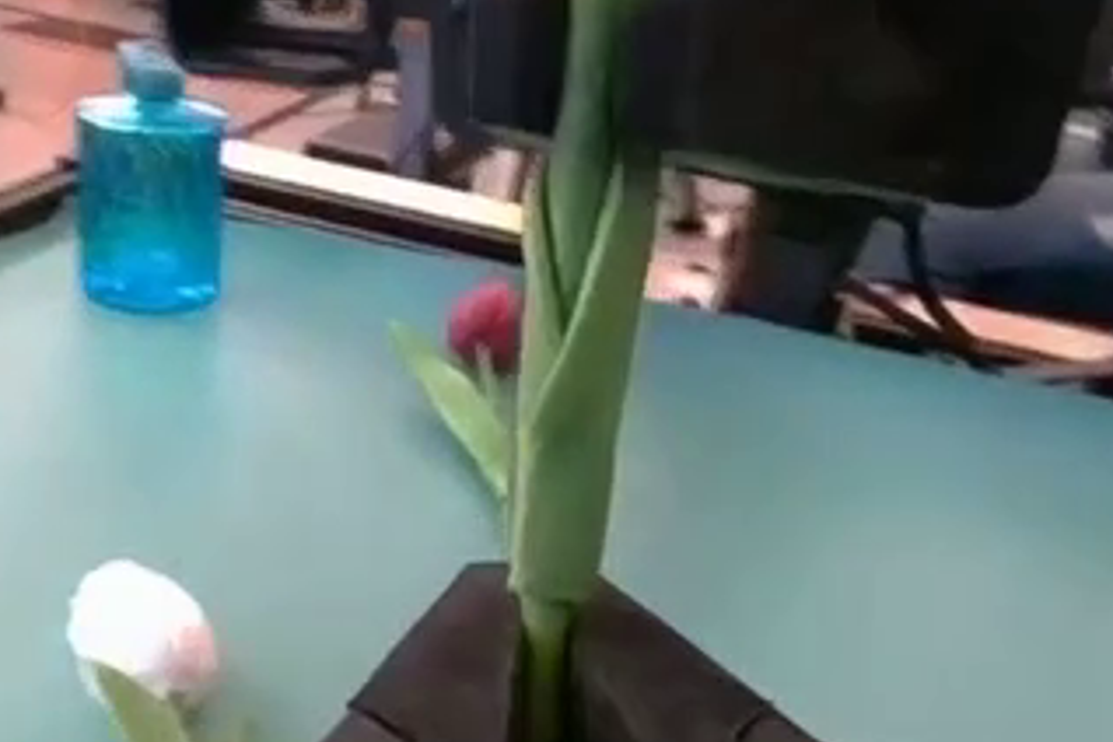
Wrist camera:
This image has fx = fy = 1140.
1. Could you tell me how long the blue vase at pixel (148, 134) is in the real world? Report lengths in mm. A rough figure will do.
112 millimeters
2. is the blue vase at pixel (148, 134) thinner than 100 millimeters across
yes
3. Straight-line distance, the stem at pixel (544, 614) to the long leaf at pixel (467, 411)? Report lengths in mm. A rough figure will do.
339 millimeters
4. Quick one: the long leaf at pixel (467, 411) or the stem at pixel (544, 614), which is farther out from the camera?
the long leaf
5. how far away is the blue vase at pixel (148, 134) from the camera in this shot
Report lengths in mm. A rough figure will do.
470 millimeters
